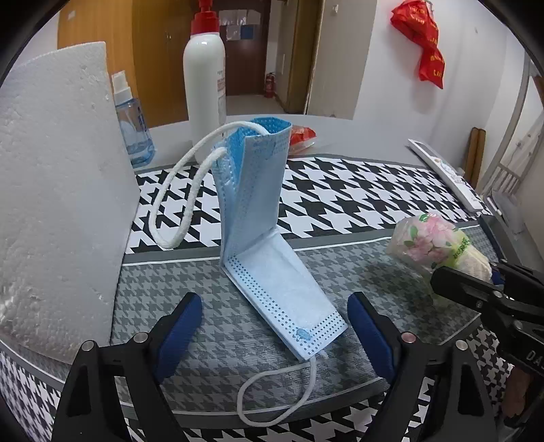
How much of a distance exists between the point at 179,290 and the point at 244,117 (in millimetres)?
307

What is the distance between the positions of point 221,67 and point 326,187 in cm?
16.1

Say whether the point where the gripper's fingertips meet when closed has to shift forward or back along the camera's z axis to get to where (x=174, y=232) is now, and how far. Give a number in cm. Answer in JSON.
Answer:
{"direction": "forward", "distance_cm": 2.6}

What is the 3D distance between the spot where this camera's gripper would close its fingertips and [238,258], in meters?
0.031

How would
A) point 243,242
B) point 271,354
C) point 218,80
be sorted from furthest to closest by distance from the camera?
point 218,80
point 243,242
point 271,354

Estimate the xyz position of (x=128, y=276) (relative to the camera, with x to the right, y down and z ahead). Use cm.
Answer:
(-10.8, 3.0, 12.7)

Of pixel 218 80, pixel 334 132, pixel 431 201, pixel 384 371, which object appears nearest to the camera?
pixel 384 371

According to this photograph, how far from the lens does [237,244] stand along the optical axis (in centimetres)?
12.4

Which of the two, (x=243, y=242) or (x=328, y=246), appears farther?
(x=328, y=246)

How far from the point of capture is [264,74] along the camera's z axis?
2.692 meters

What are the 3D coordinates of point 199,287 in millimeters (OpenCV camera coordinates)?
(-49, 33, 129)

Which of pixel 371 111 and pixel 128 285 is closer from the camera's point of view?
pixel 128 285

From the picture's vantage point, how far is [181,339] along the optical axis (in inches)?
3.18

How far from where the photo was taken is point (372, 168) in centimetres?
24.0

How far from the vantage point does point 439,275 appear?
9.8 centimetres

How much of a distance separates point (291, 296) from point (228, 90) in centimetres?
375.1

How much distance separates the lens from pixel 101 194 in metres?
0.105

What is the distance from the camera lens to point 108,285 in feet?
0.351

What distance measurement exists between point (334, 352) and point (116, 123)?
0.749ft

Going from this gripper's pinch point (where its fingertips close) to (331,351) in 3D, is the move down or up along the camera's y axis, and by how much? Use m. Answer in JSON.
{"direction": "down", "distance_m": 0.034}

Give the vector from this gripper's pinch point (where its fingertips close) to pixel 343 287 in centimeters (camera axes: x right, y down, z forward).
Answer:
(4.8, 0.0, 0.5)

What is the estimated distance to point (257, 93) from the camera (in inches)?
116.65

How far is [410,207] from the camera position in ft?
0.648

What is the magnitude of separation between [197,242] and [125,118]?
180 millimetres

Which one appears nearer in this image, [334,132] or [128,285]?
[128,285]

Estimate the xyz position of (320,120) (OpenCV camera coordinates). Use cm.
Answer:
(8.3, -20.7, 32.9)

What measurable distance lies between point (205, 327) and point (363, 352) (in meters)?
0.098
